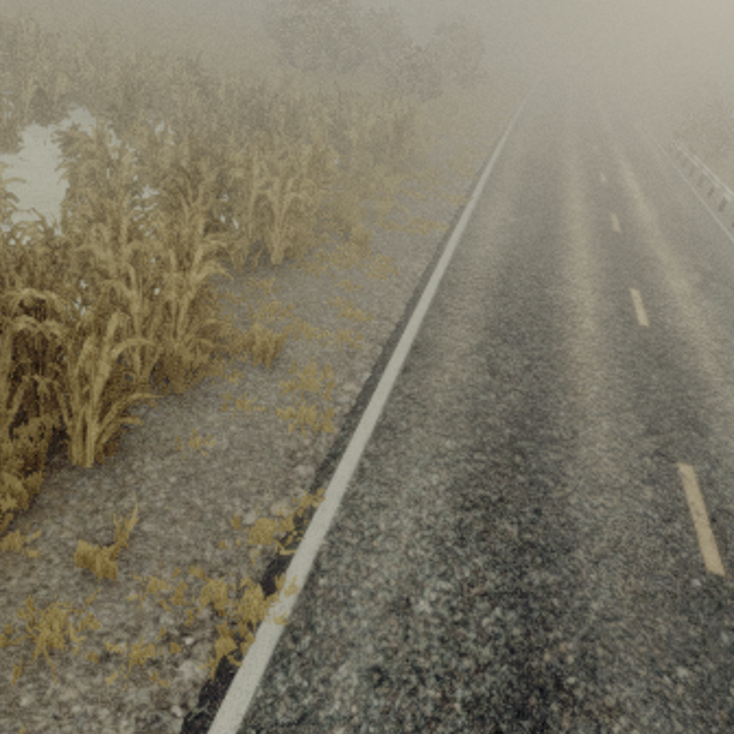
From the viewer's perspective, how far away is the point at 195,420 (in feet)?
24.9

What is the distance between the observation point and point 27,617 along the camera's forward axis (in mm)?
5337

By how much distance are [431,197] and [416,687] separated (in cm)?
1342

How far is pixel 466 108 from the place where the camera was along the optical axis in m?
30.7

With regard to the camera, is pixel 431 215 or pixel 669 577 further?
pixel 431 215

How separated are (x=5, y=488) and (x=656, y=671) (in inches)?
211

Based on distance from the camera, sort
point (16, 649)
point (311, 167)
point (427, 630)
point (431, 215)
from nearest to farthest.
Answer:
point (16, 649)
point (427, 630)
point (311, 167)
point (431, 215)

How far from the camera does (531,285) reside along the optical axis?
1243 centimetres

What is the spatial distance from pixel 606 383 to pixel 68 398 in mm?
6745

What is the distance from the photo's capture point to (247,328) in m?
9.47

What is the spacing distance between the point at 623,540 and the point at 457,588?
1930 mm

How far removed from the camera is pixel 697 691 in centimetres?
559

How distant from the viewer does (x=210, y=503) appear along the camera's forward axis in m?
6.62

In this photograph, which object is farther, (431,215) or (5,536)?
(431,215)

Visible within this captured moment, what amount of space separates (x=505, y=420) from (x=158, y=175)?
6344mm

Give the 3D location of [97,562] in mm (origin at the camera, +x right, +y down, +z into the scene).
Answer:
(-2010, 1416, 5579)

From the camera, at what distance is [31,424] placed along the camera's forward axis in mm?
6496

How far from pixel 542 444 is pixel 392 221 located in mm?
7443

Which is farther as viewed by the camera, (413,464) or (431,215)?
(431,215)

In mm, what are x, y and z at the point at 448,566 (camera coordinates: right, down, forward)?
(714, 1657, 6232)

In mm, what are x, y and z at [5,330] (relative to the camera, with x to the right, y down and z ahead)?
(-3030, -345, 6020)

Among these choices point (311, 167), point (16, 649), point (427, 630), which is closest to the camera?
point (16, 649)

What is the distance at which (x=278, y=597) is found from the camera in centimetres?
557
